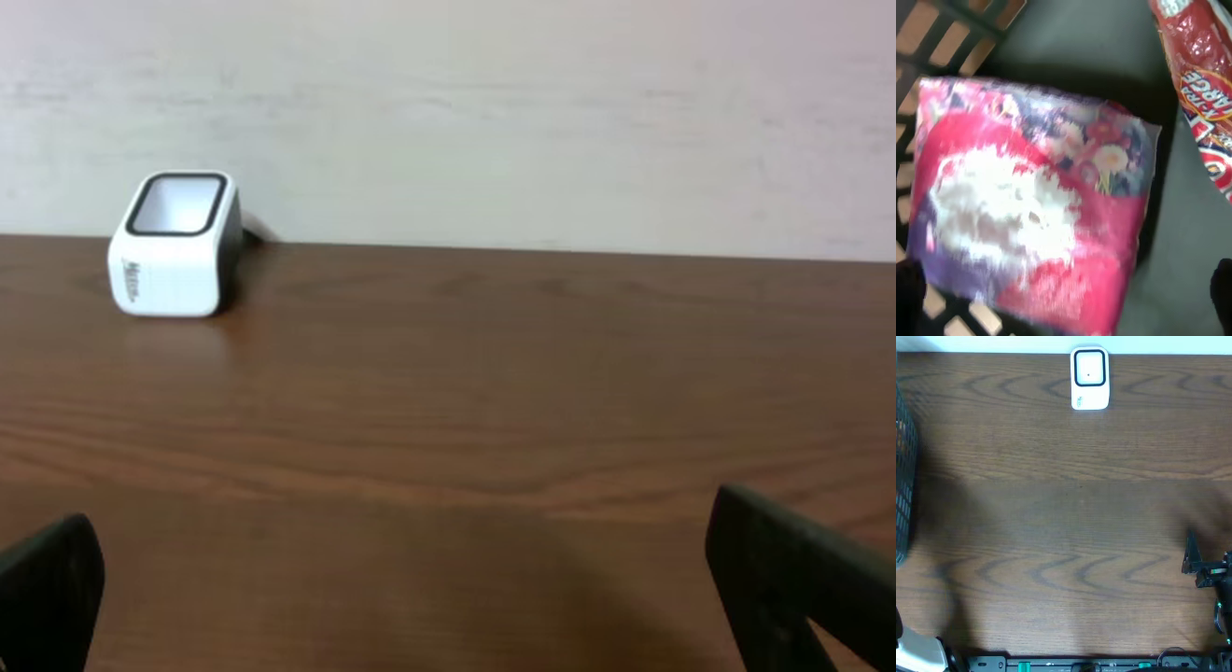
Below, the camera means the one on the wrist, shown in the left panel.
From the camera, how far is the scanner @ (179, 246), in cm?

Its depth is about 44.9 cm.

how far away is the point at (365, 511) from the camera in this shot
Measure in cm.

Looks like 31.4 cm.

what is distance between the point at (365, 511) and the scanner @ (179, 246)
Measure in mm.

Roughly 268 mm.

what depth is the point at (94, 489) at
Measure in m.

Around 0.313 m.

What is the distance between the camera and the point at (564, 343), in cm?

Looks like 46.9 cm.

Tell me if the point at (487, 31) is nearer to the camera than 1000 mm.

yes

